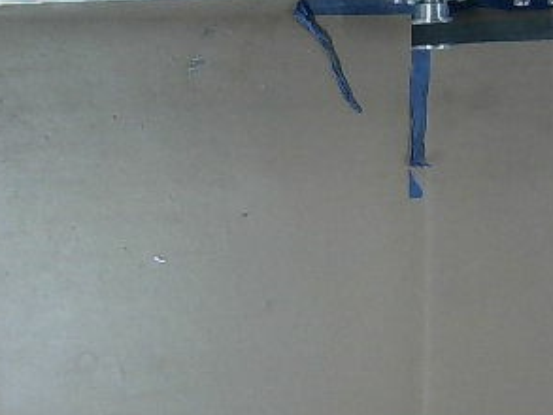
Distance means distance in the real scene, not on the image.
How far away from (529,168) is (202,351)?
0.204 m

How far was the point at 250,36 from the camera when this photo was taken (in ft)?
1.515

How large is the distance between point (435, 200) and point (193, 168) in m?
0.131

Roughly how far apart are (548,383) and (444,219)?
11.0 cm

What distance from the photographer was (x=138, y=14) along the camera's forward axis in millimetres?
465

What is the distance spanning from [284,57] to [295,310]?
0.449ft

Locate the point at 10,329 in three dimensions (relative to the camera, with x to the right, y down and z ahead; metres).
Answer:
(-0.147, 0.068, 0.496)

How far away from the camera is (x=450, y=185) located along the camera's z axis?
1.527 ft

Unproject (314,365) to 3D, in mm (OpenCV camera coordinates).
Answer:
(21, 88, 486)

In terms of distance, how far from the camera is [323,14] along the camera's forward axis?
0.457m

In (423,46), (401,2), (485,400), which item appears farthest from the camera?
(485,400)

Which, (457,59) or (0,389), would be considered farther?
(0,389)

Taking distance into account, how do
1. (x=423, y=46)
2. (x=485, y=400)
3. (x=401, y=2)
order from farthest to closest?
(x=485, y=400) > (x=401, y=2) > (x=423, y=46)

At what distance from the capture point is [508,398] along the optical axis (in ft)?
1.576

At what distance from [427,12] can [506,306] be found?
169 mm

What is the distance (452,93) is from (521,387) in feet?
0.549

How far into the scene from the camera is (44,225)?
48.6 cm

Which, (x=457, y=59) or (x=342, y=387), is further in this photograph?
(x=342, y=387)

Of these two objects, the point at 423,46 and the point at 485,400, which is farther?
the point at 485,400

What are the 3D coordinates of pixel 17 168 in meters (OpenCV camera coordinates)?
(-0.139, -0.021, 0.482)

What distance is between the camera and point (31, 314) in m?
0.494

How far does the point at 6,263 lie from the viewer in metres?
0.491

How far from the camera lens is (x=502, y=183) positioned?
1.520 feet
